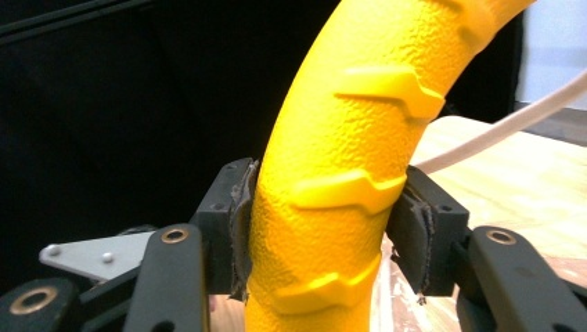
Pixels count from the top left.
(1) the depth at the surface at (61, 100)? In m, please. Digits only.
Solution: 0.88
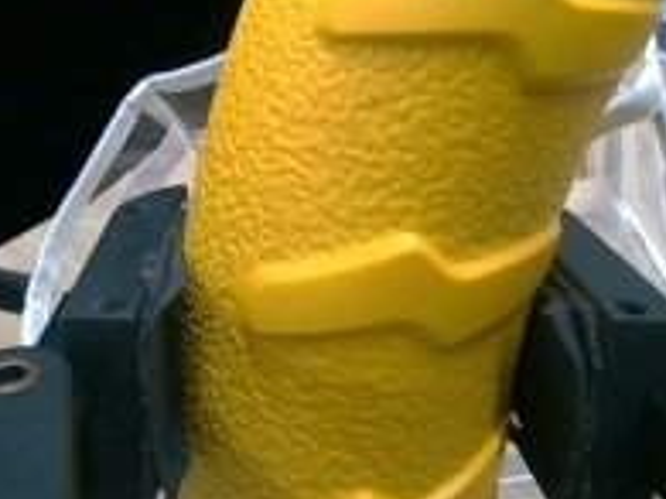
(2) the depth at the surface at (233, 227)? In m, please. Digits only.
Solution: 0.07
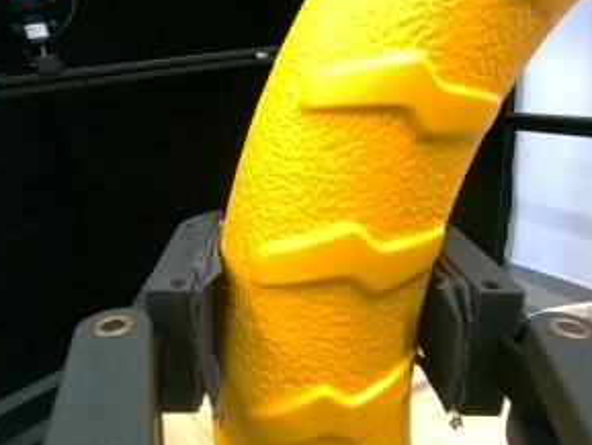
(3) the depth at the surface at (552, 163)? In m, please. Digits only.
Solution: 1.61
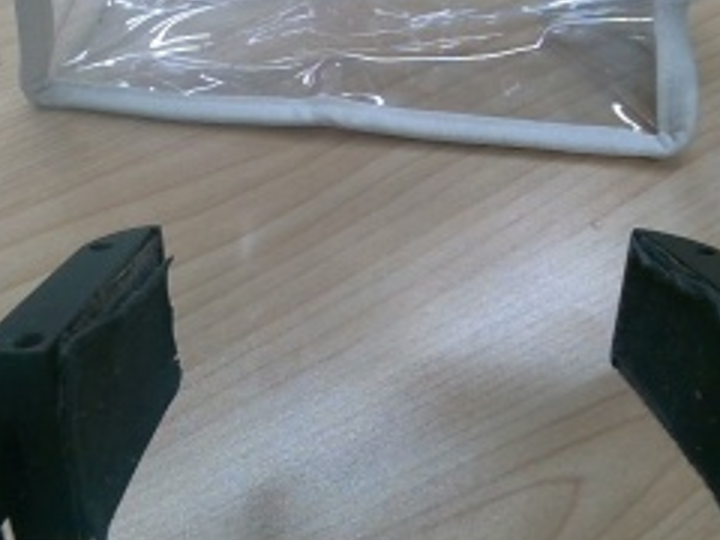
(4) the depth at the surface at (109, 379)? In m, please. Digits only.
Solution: 0.08
